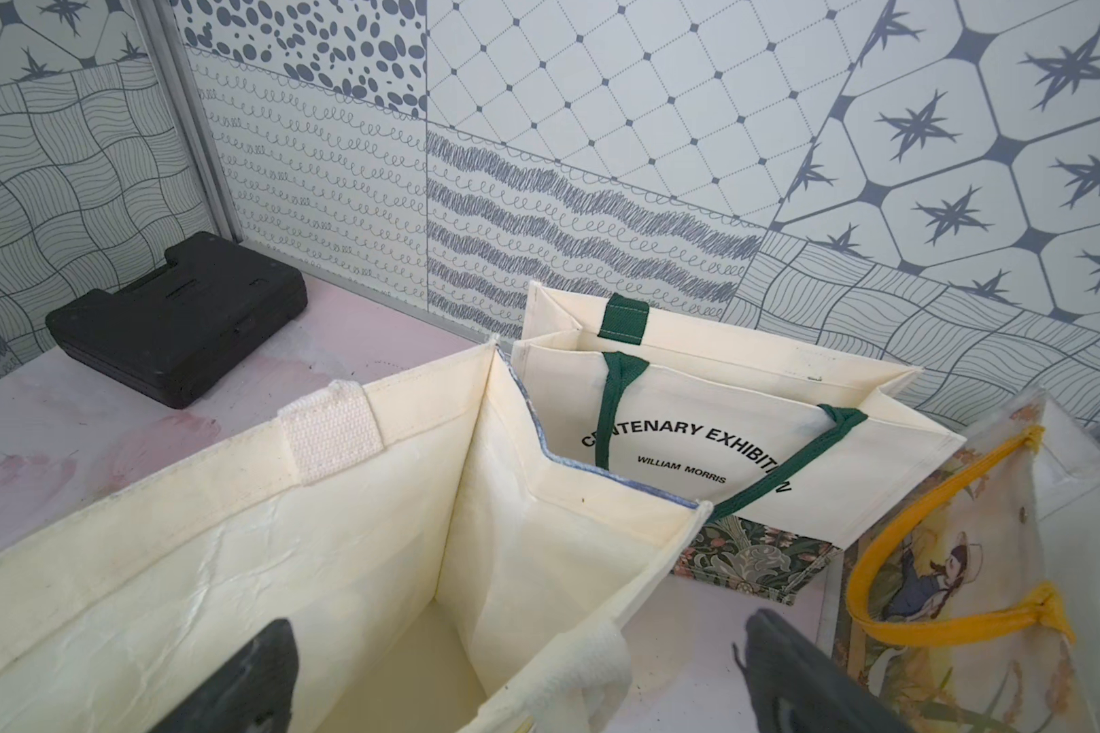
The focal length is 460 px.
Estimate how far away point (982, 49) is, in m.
0.352
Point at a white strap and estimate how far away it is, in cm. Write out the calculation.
Pixel: (329, 426)
Edge pixels: (312, 393), (345, 468)
Apparent size = sqrt((345 - 312)**2 + (468 - 393)**2) = 82 px
Physical size ~ 4.3 cm
Distance from the camera = focal length * physical size / apparent size = 460 * 4.3 / 82 = 24.1 cm
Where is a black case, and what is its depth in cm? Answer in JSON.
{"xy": [162, 335], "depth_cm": 53.6}
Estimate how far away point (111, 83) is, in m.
0.589
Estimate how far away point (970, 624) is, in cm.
30.0
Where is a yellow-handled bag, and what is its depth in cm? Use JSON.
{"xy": [977, 582], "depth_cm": 34.9}
